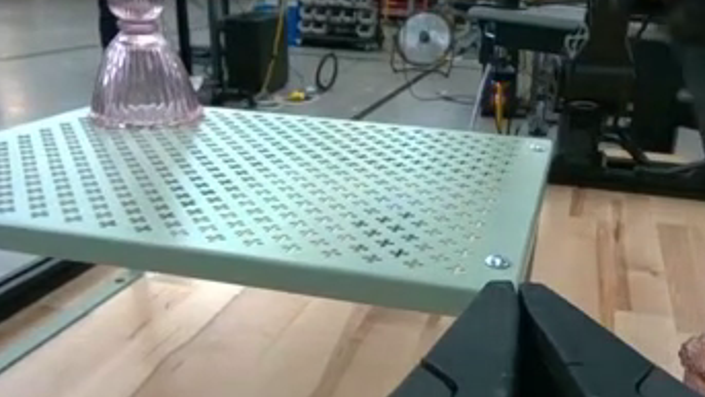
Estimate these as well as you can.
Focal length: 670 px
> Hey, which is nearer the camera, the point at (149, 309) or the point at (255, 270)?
The point at (255, 270).
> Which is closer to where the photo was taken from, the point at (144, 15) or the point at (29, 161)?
The point at (29, 161).
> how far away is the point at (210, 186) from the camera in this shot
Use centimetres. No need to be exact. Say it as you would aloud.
Thirty-two centimetres.
